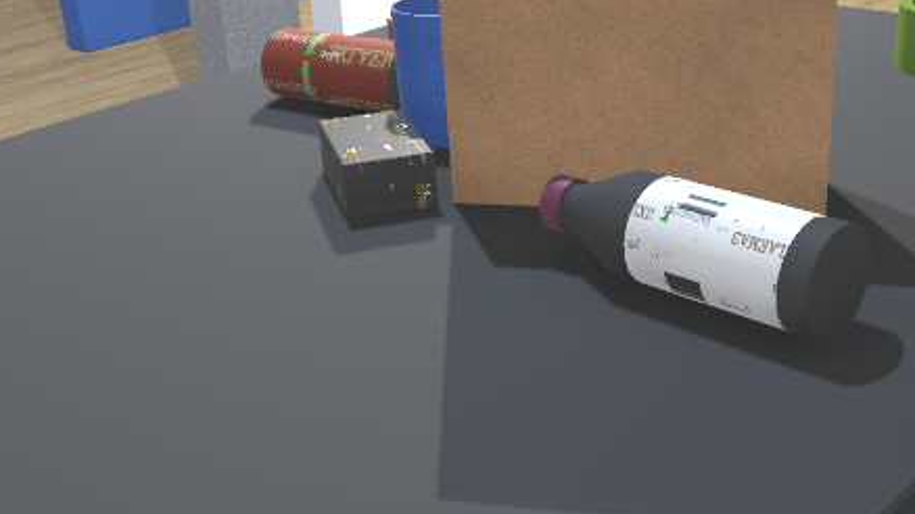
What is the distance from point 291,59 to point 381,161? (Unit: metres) 0.249 m
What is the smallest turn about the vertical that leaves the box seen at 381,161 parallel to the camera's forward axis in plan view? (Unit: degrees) 13 deg
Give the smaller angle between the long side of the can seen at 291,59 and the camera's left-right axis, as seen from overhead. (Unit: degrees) 36 deg
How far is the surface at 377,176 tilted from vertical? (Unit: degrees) 0 deg
